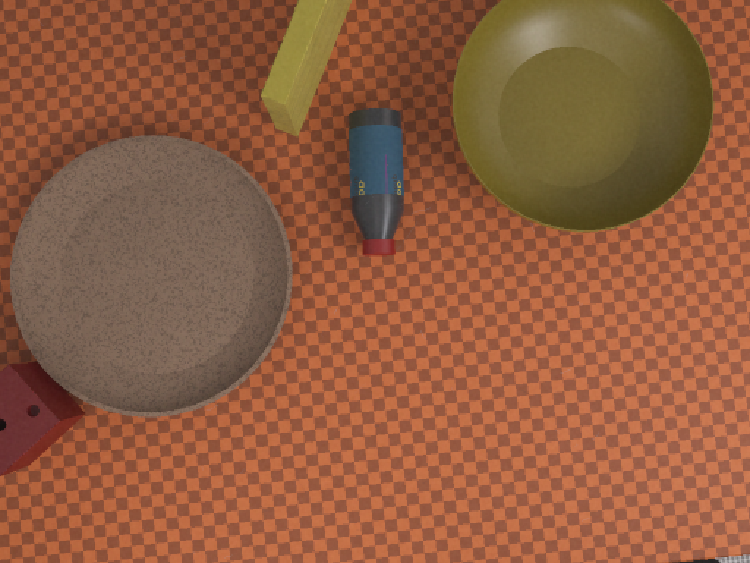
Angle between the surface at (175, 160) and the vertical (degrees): 61 deg
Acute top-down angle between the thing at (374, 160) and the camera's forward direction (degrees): 2 deg
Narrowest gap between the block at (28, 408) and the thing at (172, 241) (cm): 0.6 centimeters
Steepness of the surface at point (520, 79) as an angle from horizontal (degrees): 0 deg
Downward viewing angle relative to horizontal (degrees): 87 deg
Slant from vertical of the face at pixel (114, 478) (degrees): 90 deg
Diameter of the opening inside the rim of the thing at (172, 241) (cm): 25.2 centimeters
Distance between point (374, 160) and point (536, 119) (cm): 16.9 centimeters
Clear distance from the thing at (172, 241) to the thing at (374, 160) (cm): 6.3 centimeters
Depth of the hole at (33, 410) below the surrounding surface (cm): 0.8 centimeters
